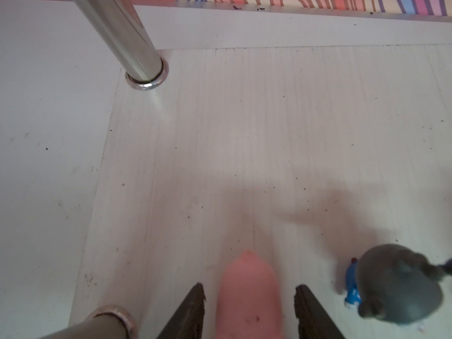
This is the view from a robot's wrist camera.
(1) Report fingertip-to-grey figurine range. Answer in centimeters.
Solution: 6.0 centimetres
